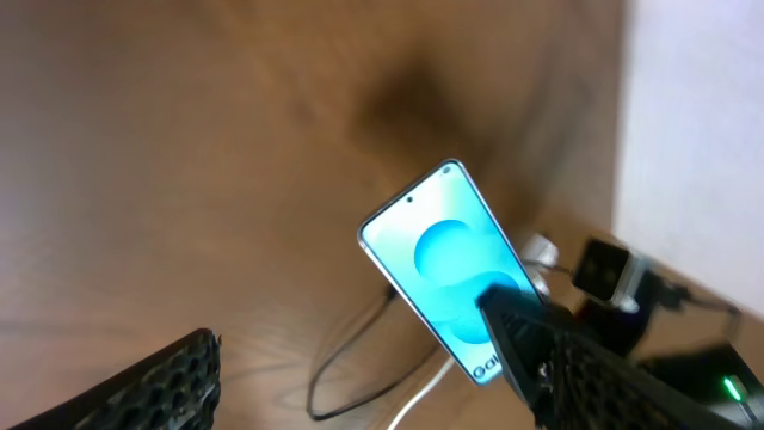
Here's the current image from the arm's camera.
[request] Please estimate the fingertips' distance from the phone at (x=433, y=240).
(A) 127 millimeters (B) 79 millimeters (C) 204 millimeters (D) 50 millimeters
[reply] (A)
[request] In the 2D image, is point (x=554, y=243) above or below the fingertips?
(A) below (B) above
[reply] (B)
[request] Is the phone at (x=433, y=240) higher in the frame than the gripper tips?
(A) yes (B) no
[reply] (A)
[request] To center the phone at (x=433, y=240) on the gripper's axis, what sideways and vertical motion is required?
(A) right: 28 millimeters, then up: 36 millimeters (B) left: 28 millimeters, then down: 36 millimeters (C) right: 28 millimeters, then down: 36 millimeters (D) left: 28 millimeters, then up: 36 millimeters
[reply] (C)
